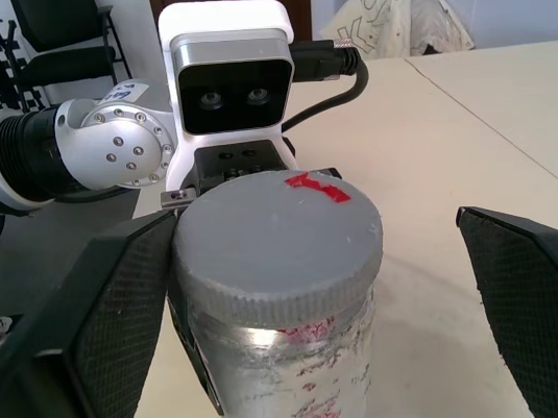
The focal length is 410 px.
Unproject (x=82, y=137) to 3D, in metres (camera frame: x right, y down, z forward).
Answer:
(-0.113, -0.042, 0.239)

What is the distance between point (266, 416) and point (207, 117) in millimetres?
109

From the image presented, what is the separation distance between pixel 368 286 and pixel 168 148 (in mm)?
193

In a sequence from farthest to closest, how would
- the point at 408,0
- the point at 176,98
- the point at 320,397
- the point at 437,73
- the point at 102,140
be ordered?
the point at 408,0, the point at 437,73, the point at 102,140, the point at 176,98, the point at 320,397

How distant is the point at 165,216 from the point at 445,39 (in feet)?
4.187

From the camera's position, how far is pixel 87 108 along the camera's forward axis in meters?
0.249

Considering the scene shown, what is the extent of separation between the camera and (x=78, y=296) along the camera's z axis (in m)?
0.063

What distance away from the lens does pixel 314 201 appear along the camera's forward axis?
0.101 metres

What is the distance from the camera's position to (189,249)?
0.090 meters

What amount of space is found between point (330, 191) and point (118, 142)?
0.585 feet

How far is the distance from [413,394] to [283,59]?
19.4 centimetres

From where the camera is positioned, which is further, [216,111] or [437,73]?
[437,73]

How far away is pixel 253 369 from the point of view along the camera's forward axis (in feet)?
0.300

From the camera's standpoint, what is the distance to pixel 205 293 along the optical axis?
83 mm

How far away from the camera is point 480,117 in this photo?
0.498 meters

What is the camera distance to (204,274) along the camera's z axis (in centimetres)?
8.4

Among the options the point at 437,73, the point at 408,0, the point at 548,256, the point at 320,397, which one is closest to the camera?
the point at 548,256

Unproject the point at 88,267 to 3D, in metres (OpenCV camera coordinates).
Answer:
(-0.031, 0.009, 0.068)

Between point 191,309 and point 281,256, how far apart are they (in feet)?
0.078

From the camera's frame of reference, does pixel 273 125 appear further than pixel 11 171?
No

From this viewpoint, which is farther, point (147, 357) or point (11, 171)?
point (11, 171)

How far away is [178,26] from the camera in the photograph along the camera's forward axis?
0.454ft

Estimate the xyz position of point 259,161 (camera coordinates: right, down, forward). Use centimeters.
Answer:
(-0.8, -2.0, 17.0)
